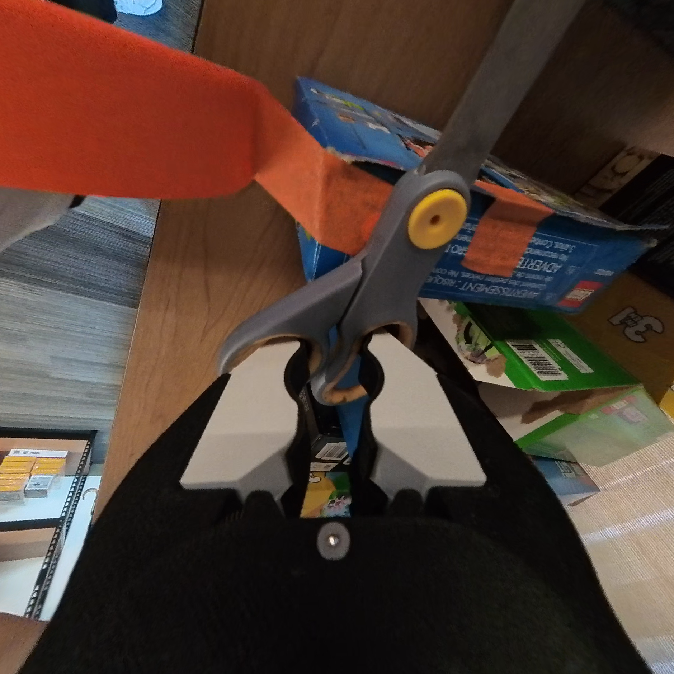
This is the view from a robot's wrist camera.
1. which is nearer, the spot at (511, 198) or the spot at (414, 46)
the spot at (511, 198)
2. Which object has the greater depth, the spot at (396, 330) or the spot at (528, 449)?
the spot at (528, 449)
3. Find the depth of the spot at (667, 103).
around 24.5 cm
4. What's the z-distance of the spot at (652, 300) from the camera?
around 23.4 cm
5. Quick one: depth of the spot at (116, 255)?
around 136.3 cm
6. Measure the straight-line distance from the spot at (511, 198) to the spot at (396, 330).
around 6.4 cm
